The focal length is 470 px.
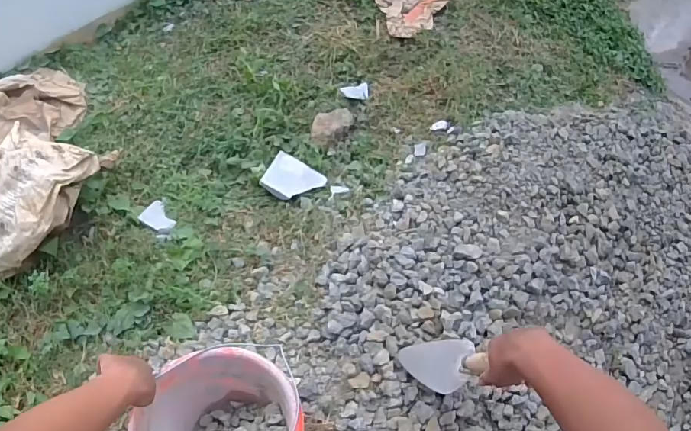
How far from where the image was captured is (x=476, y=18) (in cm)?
136.8

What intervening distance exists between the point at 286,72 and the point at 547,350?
1.120m

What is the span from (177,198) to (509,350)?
86.4 centimetres

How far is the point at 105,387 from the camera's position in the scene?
16.99 inches

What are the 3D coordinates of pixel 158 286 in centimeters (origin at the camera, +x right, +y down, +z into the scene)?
(-37.3, 14.6, 88.7)

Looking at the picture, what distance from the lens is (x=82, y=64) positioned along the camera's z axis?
4.963 feet

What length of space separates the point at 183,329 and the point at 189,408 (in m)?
0.201

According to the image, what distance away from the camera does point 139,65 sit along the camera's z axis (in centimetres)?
144.4

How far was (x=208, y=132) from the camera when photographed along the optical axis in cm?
120.1

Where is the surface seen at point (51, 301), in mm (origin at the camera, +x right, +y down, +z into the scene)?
(-620, 193, 854)

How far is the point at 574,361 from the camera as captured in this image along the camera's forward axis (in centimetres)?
39.5

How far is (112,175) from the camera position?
3.478 ft

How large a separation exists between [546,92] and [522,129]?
8.63 inches

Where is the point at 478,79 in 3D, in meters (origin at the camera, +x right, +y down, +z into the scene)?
(0.382, -0.361, 1.222)

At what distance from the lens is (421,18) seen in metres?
1.375

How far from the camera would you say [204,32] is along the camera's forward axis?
151.8cm
